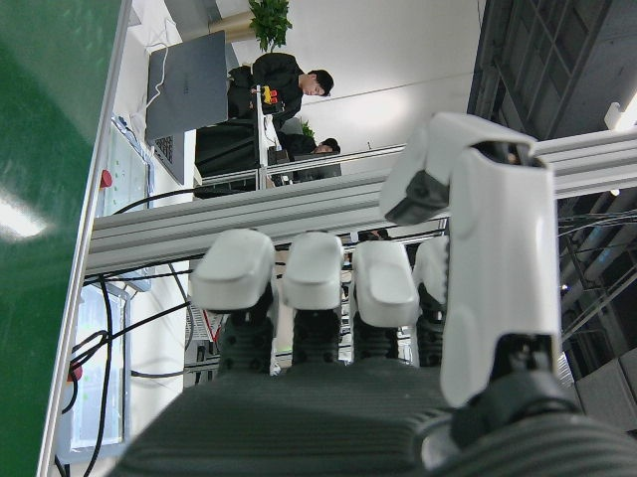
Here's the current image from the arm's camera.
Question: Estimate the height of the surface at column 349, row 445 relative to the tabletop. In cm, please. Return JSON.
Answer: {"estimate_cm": 19.7}

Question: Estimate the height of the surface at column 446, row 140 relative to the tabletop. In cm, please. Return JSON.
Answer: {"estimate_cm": 23.2}

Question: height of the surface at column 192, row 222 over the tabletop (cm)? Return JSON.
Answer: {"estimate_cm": 4.2}

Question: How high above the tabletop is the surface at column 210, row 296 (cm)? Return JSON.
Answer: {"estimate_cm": 15.9}

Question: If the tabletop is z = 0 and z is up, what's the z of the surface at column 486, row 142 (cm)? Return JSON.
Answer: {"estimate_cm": 23.9}

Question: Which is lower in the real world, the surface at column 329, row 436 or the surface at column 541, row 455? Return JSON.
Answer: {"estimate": "surface at column 329, row 436"}

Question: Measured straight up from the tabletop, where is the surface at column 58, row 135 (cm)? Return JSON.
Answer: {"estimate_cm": 0.0}

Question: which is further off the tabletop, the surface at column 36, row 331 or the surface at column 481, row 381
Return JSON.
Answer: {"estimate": "surface at column 481, row 381"}

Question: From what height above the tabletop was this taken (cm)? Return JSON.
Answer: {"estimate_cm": 20.1}

